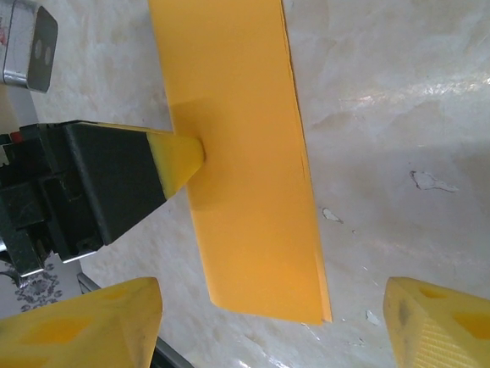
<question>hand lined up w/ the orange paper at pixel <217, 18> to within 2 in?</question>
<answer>No</answer>
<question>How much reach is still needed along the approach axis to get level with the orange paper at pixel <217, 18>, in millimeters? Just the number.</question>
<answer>135</answer>
